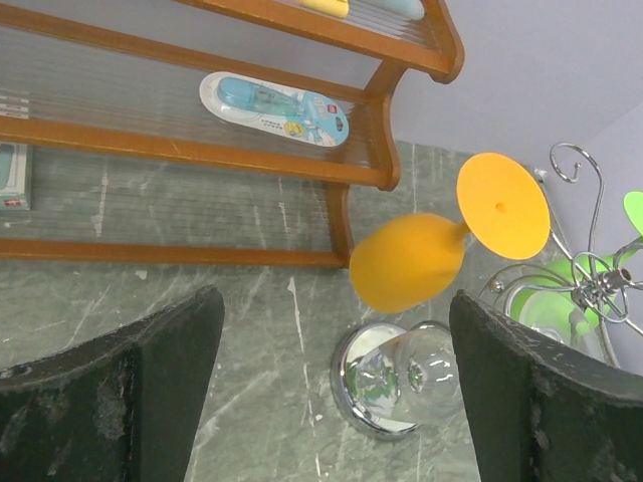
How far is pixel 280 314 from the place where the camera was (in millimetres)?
543

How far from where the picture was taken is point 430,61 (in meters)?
0.40

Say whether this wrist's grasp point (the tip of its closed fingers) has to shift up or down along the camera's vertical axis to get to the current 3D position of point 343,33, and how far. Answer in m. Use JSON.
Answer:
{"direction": "up", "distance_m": 0.192}

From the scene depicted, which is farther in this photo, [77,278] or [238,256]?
[238,256]

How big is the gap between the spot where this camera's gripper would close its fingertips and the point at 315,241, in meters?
0.47

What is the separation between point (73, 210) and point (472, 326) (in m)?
0.51

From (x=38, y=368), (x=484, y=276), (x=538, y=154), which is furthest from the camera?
(x=538, y=154)

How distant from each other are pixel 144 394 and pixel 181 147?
1.151 ft

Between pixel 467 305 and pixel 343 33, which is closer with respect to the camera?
pixel 467 305

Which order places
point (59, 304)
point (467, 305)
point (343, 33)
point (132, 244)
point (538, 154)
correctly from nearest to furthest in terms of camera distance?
point (467, 305)
point (343, 33)
point (59, 304)
point (132, 244)
point (538, 154)

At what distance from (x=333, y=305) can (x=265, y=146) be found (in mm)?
232

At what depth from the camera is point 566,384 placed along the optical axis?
0.219 ft

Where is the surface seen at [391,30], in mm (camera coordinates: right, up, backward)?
(65, 195, -398)

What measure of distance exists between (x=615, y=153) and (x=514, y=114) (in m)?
0.24

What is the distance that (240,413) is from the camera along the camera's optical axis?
1.552 ft

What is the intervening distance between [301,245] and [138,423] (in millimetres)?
510

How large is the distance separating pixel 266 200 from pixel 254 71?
0.18 meters

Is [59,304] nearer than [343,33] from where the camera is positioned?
No

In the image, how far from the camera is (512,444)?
0.284 ft

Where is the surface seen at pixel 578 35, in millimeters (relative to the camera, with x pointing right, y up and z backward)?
(386, 309, -620)

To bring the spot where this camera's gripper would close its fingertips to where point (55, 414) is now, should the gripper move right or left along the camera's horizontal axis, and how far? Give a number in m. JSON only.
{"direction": "left", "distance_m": 0.045}

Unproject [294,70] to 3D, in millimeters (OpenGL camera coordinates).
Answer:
(-33, 218, -559)

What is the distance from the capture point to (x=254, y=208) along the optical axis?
600 mm

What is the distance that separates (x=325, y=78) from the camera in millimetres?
585

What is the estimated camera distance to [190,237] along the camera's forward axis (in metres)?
0.55

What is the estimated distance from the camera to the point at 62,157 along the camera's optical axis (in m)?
0.53

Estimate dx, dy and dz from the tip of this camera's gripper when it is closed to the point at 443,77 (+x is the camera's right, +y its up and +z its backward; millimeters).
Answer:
(114, 177, -265)
